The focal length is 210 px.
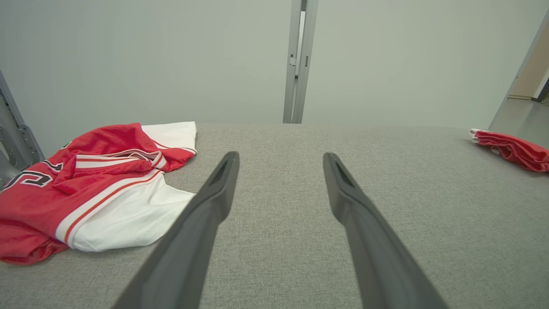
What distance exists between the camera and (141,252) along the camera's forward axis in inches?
8.34

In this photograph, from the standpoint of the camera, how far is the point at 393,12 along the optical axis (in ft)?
2.293

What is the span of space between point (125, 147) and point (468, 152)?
0.671 meters

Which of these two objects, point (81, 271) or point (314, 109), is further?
point (314, 109)

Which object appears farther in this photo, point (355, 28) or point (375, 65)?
point (375, 65)

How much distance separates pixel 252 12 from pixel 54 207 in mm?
699

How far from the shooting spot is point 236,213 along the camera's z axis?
0.260 metres

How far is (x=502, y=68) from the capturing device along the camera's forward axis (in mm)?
836

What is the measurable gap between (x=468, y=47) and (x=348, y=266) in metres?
1.018

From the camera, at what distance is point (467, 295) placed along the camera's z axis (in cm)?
20.0

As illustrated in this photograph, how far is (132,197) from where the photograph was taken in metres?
0.250

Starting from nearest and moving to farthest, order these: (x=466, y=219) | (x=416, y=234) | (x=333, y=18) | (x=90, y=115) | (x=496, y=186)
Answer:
(x=416, y=234)
(x=466, y=219)
(x=496, y=186)
(x=333, y=18)
(x=90, y=115)

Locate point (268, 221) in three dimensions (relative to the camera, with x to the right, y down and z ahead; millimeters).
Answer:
(-7, 89, 254)

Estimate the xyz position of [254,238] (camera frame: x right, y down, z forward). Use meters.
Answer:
(-0.023, 0.102, 0.235)

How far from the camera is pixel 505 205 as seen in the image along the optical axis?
0.306 meters

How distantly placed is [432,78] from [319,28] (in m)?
0.516

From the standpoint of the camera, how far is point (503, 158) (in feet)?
1.454

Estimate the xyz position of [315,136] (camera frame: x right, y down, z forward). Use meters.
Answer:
(0.089, -0.025, 0.458)

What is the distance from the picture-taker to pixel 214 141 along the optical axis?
0.415 m

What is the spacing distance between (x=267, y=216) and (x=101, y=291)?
17.4 centimetres

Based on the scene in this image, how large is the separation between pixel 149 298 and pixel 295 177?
0.283m

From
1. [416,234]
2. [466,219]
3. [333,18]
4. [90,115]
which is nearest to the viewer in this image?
[416,234]

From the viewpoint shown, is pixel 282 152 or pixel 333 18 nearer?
pixel 282 152
